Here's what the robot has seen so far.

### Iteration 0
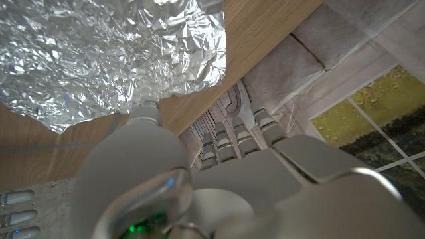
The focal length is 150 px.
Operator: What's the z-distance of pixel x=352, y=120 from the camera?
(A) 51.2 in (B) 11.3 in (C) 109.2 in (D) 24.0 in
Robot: (B) 11.3 in
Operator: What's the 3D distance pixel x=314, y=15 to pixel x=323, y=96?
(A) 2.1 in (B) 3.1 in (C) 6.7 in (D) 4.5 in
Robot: (C) 6.7 in
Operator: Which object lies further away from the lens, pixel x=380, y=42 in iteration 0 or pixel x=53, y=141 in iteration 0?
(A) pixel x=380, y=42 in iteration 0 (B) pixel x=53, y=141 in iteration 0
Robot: (B) pixel x=53, y=141 in iteration 0
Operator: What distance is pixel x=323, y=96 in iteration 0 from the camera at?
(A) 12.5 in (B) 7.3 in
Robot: (A) 12.5 in

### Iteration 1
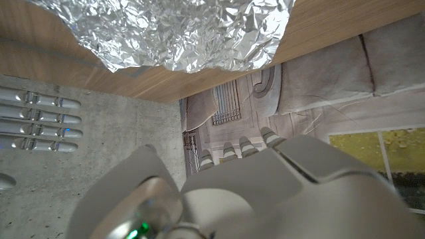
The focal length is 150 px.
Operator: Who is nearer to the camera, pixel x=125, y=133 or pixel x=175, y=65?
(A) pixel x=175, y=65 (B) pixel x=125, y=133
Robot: (A) pixel x=175, y=65
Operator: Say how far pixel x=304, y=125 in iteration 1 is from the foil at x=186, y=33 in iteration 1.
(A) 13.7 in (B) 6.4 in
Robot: (A) 13.7 in
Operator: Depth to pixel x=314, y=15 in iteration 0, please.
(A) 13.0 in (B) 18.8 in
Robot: (A) 13.0 in
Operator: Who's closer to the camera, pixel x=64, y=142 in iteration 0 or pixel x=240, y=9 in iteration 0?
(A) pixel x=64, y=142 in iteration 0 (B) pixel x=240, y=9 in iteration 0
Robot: (B) pixel x=240, y=9 in iteration 0
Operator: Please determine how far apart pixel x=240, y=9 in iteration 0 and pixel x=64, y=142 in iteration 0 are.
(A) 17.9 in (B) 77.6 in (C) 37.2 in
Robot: (A) 17.9 in
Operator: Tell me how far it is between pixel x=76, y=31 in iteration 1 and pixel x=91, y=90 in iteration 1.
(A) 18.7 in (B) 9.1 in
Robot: (A) 18.7 in
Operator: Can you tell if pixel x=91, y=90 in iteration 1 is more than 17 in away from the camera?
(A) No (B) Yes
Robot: (B) Yes
